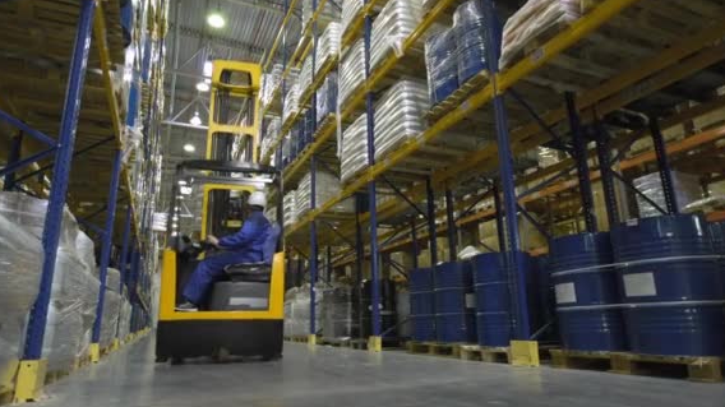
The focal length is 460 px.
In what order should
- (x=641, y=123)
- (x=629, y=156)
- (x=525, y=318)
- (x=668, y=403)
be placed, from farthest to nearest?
(x=629, y=156) → (x=641, y=123) → (x=525, y=318) → (x=668, y=403)

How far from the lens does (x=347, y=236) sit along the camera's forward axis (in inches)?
439

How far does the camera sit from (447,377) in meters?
3.19

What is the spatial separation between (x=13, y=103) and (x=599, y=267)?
583cm

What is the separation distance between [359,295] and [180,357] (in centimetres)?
361

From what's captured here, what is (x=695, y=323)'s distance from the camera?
9.46 ft

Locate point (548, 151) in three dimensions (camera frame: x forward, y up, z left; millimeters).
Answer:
(8185, 918, -3260)

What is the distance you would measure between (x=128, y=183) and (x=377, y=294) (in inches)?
149

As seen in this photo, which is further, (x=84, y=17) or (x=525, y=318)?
(x=525, y=318)

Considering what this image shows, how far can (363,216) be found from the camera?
8969 millimetres

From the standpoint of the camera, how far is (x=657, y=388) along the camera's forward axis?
2503 millimetres

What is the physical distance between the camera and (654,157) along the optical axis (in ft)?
19.6

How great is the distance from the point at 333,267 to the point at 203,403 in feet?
39.9

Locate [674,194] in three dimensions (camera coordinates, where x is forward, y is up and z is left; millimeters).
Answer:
(5252, 100, -3502)

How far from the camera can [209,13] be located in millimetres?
14377

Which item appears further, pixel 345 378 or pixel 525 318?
pixel 525 318

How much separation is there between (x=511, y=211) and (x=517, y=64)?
1.33 metres

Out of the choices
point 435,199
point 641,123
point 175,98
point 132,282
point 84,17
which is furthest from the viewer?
point 175,98

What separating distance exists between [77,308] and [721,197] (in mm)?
6668

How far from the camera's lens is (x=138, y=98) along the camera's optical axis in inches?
247

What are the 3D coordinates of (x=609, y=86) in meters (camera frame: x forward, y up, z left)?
(4.61, 1.16, -2.44)

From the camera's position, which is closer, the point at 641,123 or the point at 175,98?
the point at 641,123

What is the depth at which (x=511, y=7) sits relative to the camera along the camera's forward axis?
5623 millimetres
